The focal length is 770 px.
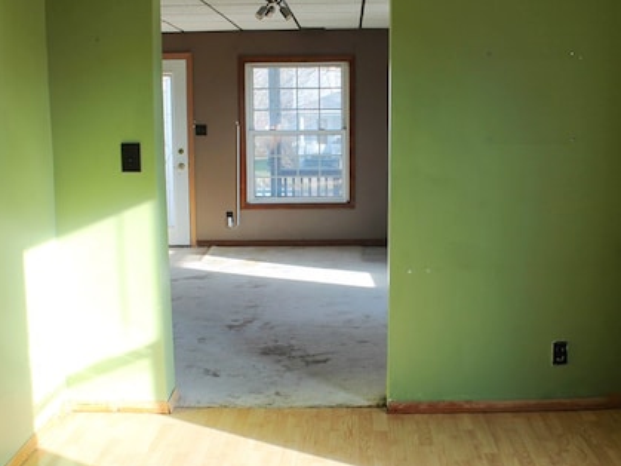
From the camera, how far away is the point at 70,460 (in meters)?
3.06

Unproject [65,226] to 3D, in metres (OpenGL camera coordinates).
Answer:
(-1.09, 0.03, -3.45)

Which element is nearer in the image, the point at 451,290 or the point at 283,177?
the point at 451,290

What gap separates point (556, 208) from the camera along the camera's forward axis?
132 inches

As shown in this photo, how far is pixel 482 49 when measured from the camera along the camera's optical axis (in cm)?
328

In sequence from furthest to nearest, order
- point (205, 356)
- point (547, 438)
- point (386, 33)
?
point (386, 33) → point (205, 356) → point (547, 438)

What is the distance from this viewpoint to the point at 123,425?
3.40 metres

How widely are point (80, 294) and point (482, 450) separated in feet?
6.14

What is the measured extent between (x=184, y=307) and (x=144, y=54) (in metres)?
2.51

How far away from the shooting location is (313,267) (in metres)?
6.84

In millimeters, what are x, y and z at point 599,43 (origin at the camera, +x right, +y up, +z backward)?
(1244, 814, -3257)

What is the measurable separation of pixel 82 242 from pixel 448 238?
163 centimetres

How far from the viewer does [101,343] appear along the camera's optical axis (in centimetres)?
350

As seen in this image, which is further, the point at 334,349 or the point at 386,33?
the point at 386,33

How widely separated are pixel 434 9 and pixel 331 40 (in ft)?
14.9

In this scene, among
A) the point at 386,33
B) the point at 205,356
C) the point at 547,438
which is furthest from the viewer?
the point at 386,33

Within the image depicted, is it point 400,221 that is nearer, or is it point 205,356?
point 400,221

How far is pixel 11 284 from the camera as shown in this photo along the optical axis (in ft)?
9.79

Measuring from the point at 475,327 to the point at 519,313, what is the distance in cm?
21

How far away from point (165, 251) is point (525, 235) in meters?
1.63

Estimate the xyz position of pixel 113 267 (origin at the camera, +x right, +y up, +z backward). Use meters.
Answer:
(-0.88, -0.16, -3.45)

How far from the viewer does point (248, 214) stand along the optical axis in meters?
8.00

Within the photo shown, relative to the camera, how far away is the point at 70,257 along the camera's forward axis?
11.4 feet
